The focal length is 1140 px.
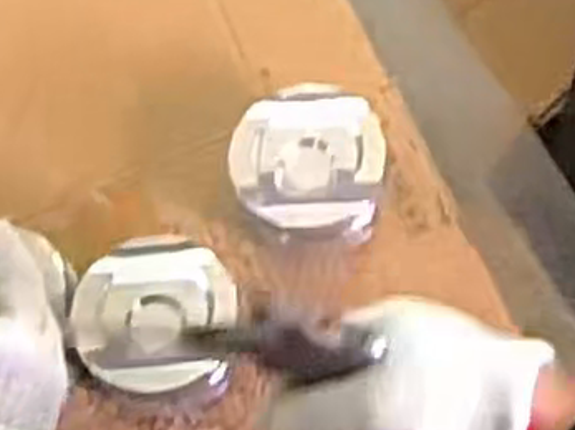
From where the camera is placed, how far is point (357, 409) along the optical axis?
0.458m

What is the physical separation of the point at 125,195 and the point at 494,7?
3.977 feet

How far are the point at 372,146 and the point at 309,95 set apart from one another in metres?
0.046

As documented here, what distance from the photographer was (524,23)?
1.737 meters

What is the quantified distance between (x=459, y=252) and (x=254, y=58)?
0.173m

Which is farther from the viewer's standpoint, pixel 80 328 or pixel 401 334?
pixel 80 328

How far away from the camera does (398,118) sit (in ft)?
2.201

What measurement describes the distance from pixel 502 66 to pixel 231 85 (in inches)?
45.55

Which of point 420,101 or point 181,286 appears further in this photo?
point 420,101

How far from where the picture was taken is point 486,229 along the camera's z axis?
0.645 metres

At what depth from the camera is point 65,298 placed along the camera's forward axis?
1.951 feet

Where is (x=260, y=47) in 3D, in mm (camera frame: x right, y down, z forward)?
(-16, -102, 694)

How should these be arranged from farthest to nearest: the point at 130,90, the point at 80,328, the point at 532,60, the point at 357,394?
the point at 532,60
the point at 130,90
the point at 80,328
the point at 357,394

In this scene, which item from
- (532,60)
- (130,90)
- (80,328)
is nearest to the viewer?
(80,328)

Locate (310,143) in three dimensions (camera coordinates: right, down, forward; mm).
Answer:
(12, -38, 605)

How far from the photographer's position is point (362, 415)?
45.7cm

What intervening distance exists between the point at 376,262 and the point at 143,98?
19.2cm

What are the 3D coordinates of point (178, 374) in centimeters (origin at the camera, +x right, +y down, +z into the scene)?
(-5.6, 8.2, 58.7)

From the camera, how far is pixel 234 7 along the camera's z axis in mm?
704

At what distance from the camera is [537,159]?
0.659 m

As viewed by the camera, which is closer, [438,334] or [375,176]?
[438,334]

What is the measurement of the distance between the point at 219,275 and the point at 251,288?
5.7cm

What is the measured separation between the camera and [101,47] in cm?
72.8
